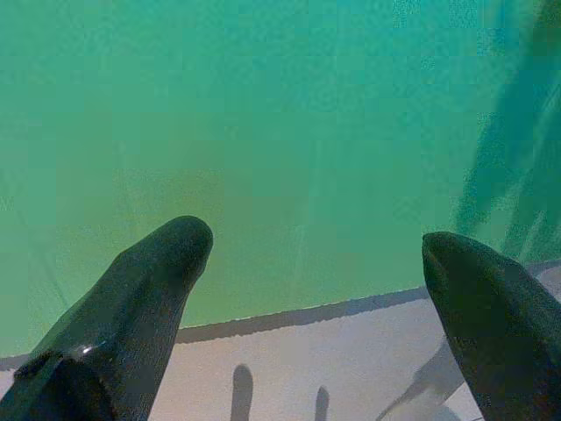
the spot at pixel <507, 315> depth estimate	6.7 centimeters.
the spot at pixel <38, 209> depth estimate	13.9 centimeters.
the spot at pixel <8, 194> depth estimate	13.2 centimeters.
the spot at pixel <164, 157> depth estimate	14.2 centimeters.
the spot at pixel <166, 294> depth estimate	7.4 centimeters.
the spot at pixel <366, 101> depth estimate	15.9 centimeters.
